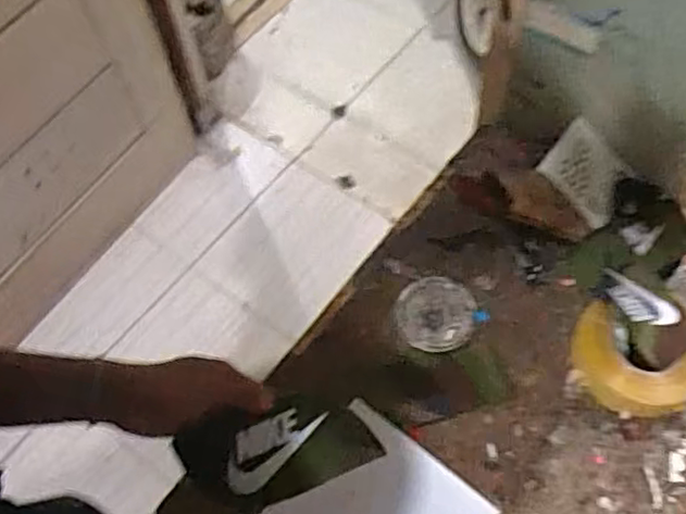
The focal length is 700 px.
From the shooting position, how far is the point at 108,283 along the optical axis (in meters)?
1.84

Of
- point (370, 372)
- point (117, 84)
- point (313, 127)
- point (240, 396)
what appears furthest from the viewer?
point (313, 127)

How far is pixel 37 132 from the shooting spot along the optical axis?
5.207 ft

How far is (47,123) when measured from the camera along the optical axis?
158.7 centimetres

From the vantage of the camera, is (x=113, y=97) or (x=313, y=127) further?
(x=313, y=127)

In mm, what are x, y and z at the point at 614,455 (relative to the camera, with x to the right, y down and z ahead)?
(322, 235, 828)

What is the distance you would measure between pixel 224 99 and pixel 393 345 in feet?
5.10

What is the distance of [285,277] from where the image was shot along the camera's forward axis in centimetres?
177.7

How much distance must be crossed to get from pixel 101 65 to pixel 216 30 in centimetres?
67.9

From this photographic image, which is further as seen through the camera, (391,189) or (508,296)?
(391,189)

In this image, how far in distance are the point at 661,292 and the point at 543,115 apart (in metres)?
0.30

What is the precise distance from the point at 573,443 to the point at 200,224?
1.33 metres

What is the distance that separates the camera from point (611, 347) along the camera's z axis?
86.5 cm

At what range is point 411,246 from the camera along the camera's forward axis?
3.320 feet

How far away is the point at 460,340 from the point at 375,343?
0.365 ft

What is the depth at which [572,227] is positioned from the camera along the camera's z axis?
3.067ft

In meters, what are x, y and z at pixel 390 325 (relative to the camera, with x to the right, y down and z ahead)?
(0.064, 0.091, 0.936)

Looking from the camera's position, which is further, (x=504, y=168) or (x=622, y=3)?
(x=504, y=168)

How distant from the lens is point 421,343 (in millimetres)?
918

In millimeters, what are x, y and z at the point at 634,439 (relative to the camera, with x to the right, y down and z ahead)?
(348, 218, 836)

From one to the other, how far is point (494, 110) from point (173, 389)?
0.71 meters

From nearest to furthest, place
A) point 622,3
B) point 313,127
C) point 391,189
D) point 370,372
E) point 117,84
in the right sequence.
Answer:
1. point 622,3
2. point 370,372
3. point 117,84
4. point 391,189
5. point 313,127

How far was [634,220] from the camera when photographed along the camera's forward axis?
925 mm
